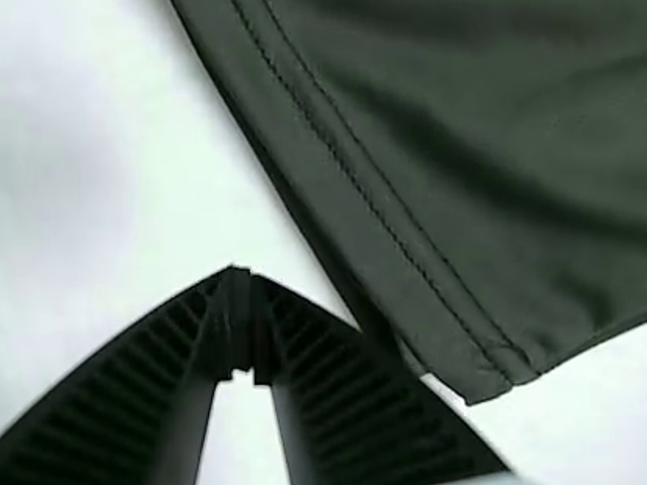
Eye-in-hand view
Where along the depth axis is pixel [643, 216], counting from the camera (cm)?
17.5

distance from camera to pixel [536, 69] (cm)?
16.8

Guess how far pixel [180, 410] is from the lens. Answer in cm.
9.8

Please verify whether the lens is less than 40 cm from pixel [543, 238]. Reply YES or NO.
YES

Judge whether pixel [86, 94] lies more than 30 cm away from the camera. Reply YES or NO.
NO

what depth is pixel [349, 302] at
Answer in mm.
186

